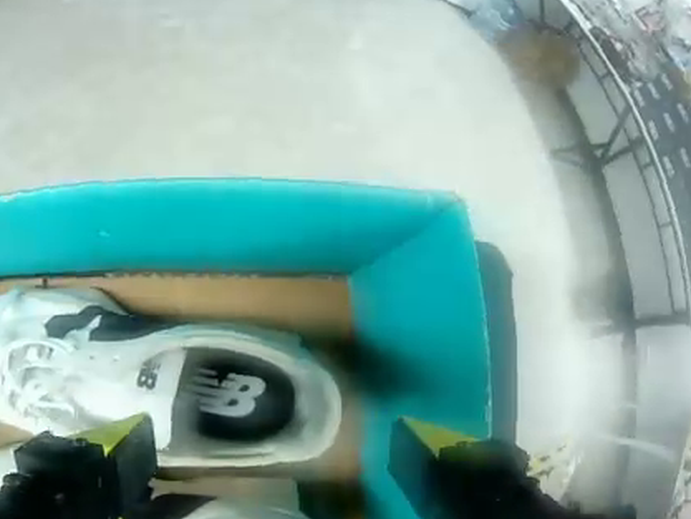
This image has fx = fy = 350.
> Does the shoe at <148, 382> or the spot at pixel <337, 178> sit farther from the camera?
spot at pixel <337, 178>
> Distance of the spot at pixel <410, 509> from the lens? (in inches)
8
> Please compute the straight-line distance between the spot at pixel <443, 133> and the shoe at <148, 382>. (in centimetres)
165
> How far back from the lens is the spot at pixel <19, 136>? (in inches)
32
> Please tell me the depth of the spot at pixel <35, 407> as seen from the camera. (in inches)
5
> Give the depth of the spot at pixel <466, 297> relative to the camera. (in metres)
0.16
